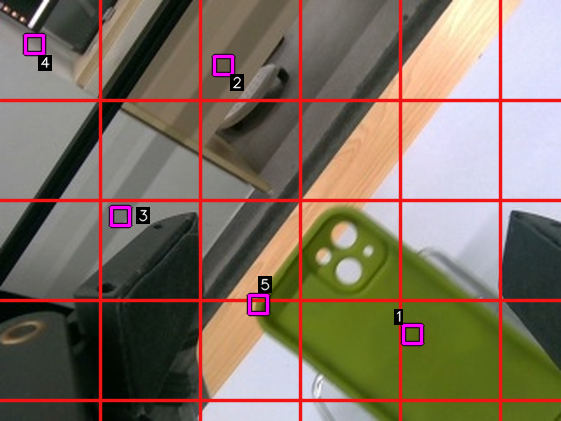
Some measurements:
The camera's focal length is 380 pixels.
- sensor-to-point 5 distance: 8 inches
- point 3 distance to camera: 51 inches
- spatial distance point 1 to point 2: 48 inches
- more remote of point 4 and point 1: Point 4
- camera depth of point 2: 49 inches
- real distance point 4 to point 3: 22 inches
